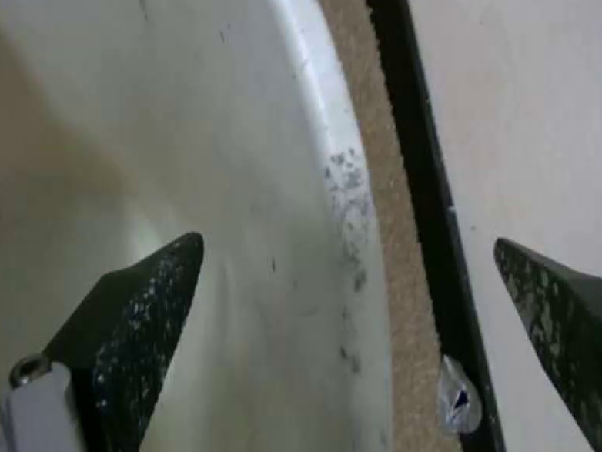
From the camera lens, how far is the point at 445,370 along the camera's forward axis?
391 millimetres

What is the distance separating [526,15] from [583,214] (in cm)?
11.6

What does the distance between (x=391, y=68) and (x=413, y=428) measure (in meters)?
0.29

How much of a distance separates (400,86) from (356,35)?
0.07m

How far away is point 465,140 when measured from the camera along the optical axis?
1.114ft

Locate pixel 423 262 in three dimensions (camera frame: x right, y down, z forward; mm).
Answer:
(135, 31, 409)

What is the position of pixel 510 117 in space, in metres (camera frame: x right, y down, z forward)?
(0.169, -0.066, 0.292)

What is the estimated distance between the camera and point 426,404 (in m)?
0.39

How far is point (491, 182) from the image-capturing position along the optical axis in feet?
1.05

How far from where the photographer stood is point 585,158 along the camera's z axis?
0.24 meters

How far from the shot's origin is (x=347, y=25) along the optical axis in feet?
1.34

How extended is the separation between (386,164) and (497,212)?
0.13 meters

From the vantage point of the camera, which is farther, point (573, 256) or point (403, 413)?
point (403, 413)

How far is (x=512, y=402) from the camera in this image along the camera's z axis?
1.097 feet

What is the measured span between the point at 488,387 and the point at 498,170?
0.533ft

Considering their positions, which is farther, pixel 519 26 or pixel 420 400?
pixel 420 400

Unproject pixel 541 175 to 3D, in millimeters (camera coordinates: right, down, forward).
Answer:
(183, -29, 274)

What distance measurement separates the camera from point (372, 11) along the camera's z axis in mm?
417

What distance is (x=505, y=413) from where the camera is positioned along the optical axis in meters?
0.34

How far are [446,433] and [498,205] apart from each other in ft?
0.63
